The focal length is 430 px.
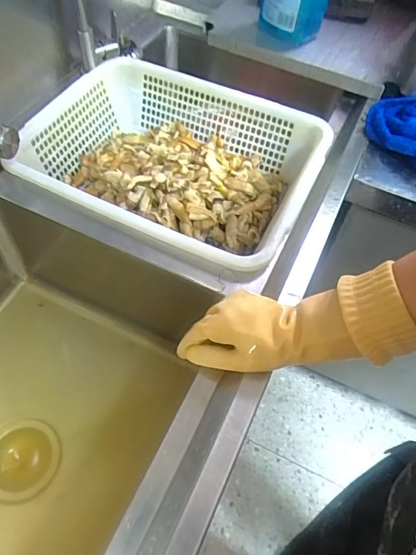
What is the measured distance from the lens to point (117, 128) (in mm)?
823

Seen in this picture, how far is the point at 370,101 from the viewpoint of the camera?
741 mm

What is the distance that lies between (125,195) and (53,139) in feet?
0.579

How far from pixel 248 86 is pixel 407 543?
91.8cm

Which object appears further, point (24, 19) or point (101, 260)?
point (24, 19)

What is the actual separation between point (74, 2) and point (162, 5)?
0.317m

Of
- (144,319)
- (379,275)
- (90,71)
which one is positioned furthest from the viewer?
(90,71)

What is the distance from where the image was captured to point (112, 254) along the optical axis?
57.2 cm

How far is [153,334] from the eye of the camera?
0.707m

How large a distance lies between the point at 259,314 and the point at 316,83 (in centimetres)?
58.3

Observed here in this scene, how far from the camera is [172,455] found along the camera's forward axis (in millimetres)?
417

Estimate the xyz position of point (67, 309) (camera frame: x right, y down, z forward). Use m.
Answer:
(-0.242, 0.054, 0.739)

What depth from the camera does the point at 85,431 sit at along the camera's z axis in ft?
2.073

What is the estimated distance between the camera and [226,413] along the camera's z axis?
0.438 m

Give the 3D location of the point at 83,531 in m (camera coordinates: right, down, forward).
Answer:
(-0.163, 0.334, 0.569)

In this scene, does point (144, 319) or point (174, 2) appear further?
point (174, 2)

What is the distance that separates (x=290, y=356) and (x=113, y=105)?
0.610 metres

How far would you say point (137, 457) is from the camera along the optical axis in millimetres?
620

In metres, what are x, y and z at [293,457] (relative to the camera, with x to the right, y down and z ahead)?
(0.230, 0.484, 1.168)

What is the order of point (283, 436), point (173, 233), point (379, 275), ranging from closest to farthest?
point (379, 275) → point (173, 233) → point (283, 436)

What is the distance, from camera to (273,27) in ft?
2.644

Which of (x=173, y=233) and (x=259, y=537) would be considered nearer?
(x=173, y=233)

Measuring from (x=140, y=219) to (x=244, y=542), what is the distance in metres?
0.876
